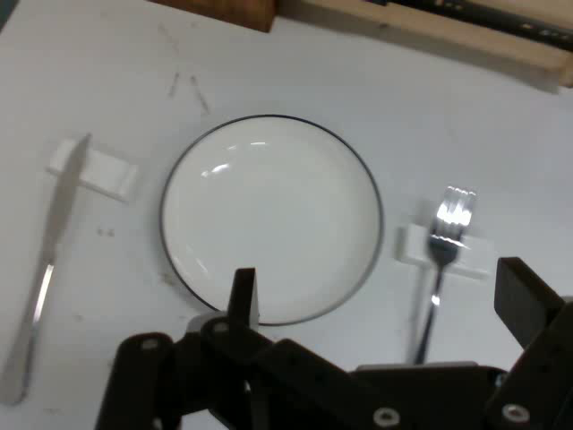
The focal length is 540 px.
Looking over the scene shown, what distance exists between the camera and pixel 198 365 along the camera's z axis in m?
0.131

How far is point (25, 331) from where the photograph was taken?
1.419 feet

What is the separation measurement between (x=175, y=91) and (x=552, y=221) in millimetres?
363

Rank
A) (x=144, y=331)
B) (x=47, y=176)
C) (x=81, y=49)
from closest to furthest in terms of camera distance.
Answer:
(x=144, y=331)
(x=47, y=176)
(x=81, y=49)

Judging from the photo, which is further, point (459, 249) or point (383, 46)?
point (383, 46)

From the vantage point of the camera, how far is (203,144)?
1.493 ft

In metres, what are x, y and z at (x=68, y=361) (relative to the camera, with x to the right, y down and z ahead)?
(-0.171, 0.115, 0.427)

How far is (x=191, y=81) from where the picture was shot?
0.516 m

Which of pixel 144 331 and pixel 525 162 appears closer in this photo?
pixel 144 331

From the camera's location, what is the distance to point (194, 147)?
45.3 centimetres

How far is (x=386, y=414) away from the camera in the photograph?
94mm

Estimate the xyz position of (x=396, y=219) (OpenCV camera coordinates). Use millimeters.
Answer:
(97, 5, 480)

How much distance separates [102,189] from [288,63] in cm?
21.3

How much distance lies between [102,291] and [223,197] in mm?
125

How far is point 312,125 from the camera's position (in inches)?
18.65

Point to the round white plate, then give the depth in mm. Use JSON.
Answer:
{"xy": [271, 219], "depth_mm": 468}

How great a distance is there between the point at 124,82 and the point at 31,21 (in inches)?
4.54

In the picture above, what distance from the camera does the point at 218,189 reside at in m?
0.464
